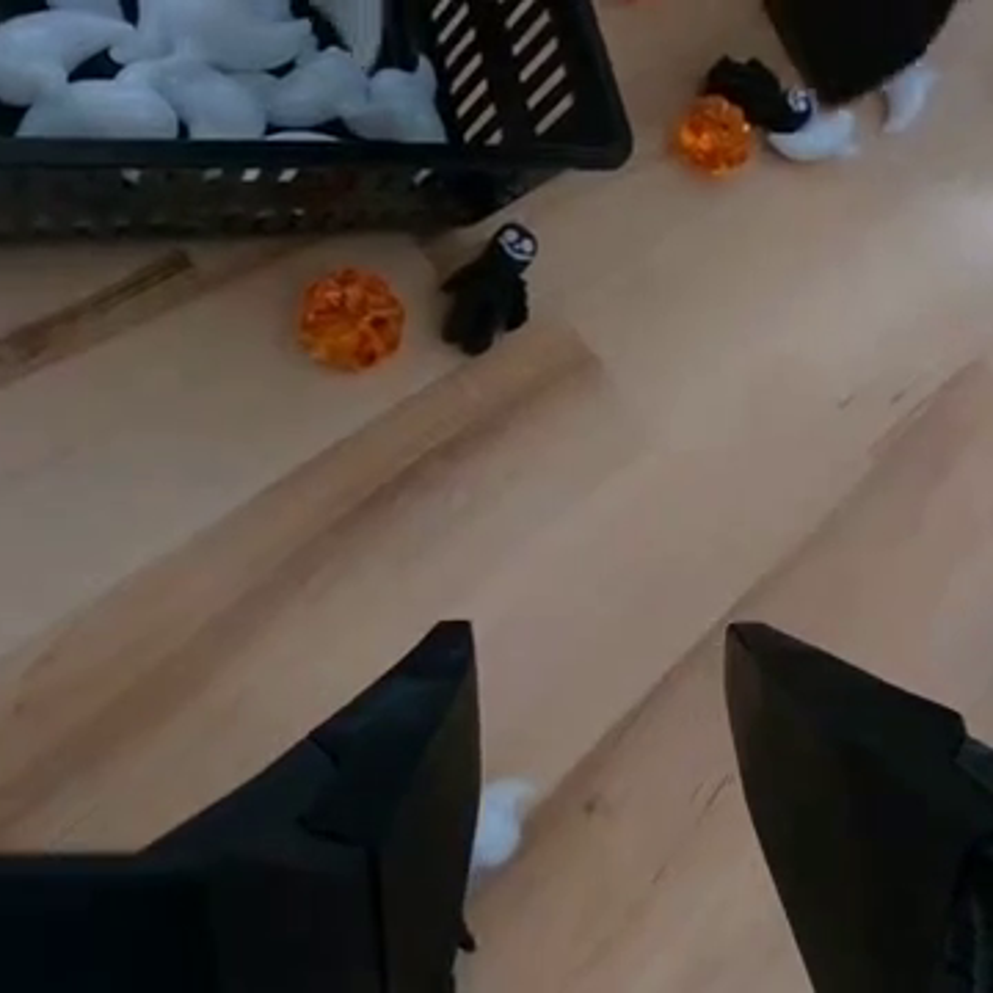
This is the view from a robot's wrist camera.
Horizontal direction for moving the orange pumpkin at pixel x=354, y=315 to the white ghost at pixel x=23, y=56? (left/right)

Left

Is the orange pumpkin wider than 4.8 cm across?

No

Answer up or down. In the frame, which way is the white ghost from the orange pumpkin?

Up

